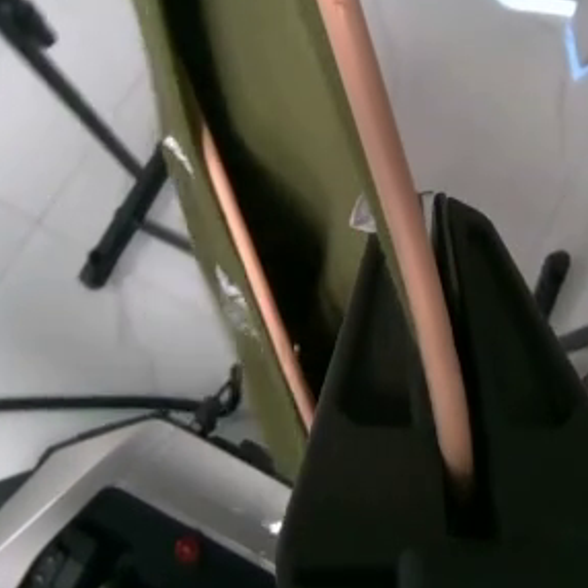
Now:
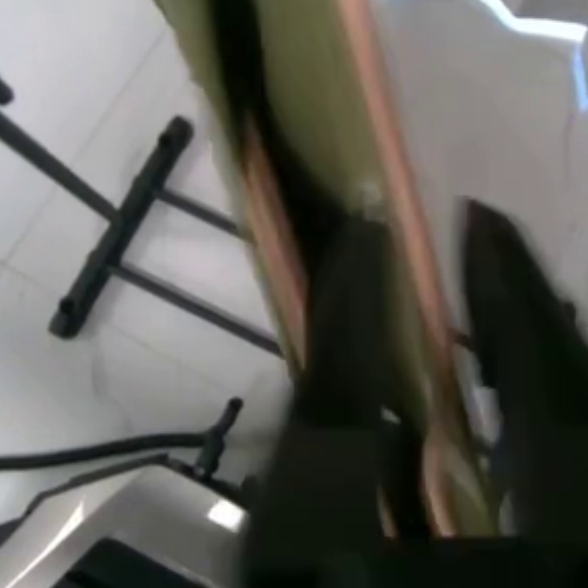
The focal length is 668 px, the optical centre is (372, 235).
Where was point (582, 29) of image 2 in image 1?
[572, 4]
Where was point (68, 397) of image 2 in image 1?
[96, 343]
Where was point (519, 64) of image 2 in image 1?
[513, 39]
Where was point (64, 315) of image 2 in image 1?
[93, 266]
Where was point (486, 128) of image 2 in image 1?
[483, 97]
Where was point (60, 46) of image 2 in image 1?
[91, 28]
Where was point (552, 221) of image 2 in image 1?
[546, 181]
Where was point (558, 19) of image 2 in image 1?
out of view
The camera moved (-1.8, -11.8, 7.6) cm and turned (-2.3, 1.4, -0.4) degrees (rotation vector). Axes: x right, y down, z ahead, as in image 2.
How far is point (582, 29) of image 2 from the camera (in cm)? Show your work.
Match in image 1: (572, 4)
Lens distortion: small
With the camera's turn undone = (572, 4) rotated by (2.3, -1.4, 0.4) degrees = (559, -23)
Shift in y = -23 − 29 = -52 px
Pixels from centre = -23 − 235 = -258 px
Depth = (focal length × move down − pixels from centre × move ahead) ÷ shift = (668 × (-11.8) − (-258) × 7.6) ÷ (-52) = (-7882.4 − (-1960.8)) ÷ (-52) = -5921.6 ÷ (-52) = 113.9 cm
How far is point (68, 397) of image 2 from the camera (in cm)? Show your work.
Match in image 1: (96, 343)
Lens distortion: small
With the camera's turn undone = (96, 343) rotated by (2.3, -1.4, 0.4) degrees = (78, 315)
Shift in y = 315 − 397 = -82 px
Pixels from centre = 315 − 235 = 80 px
Depth = (focal length × move down − pixels from centre × move ahead) ÷ shift = (668 × (-11.8) − 80 × 7.6) ÷ (-82) = (-7882.4 − 608) ÷ (-82) = -8490.4 ÷ (-82) = 103.5 cm
